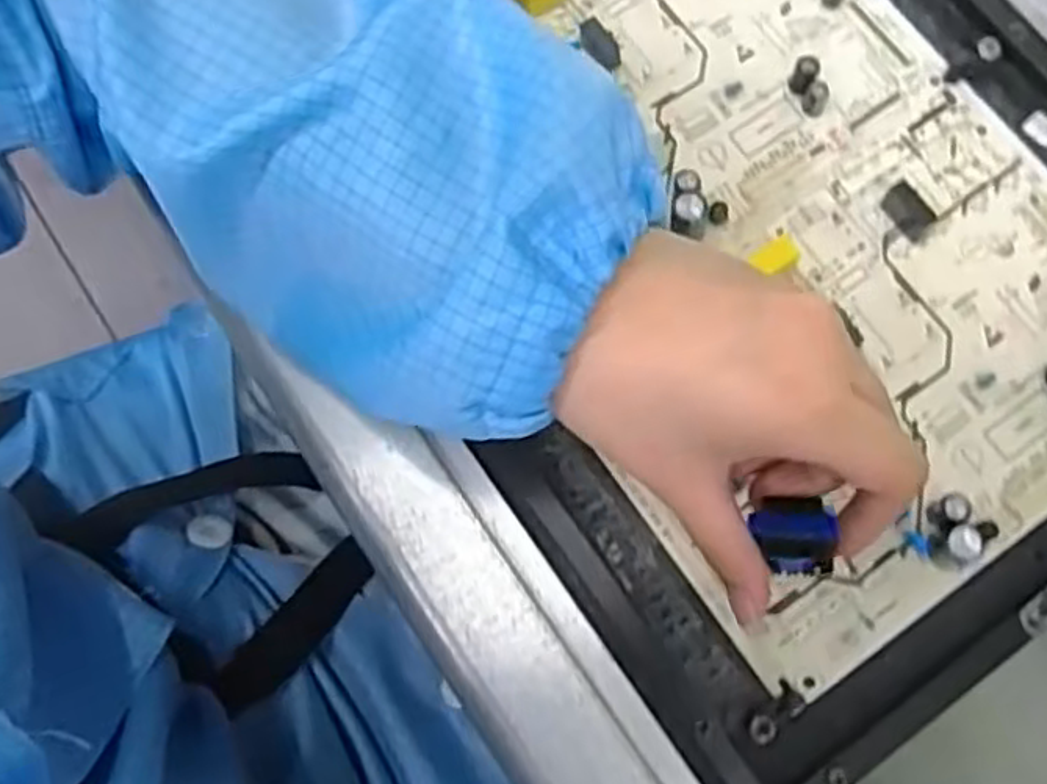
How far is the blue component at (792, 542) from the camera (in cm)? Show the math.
Edges: (748, 531), (839, 531)
Physical size: about 2.8 cm
Apparent size = 839 - 748 = 91 px
Focal length: about 950 px
Depth = focal length * physical size / apparent size = 950 * 2.8 / 91 = 29.2 cm
